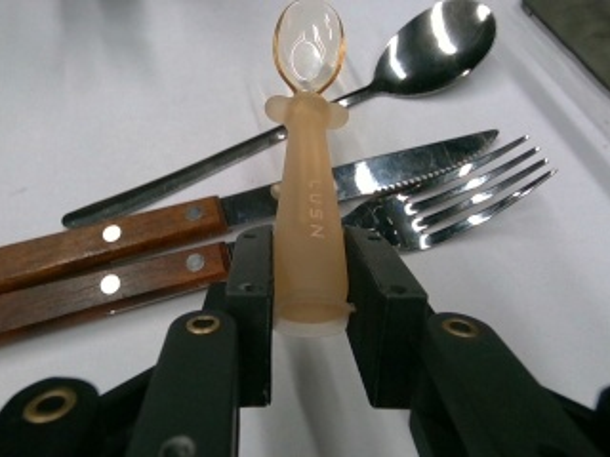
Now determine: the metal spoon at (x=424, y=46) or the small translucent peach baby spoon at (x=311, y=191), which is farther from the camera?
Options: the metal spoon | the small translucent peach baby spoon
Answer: the metal spoon
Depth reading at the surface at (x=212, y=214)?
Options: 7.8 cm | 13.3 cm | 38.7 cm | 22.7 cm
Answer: 13.3 cm
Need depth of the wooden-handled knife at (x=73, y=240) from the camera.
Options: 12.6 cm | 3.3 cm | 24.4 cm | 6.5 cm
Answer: 12.6 cm
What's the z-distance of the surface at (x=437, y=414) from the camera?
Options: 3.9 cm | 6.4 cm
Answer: 6.4 cm
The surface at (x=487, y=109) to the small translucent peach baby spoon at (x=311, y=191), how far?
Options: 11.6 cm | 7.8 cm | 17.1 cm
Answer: 11.6 cm
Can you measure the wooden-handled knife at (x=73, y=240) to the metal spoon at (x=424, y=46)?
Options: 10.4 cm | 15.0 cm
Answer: 15.0 cm
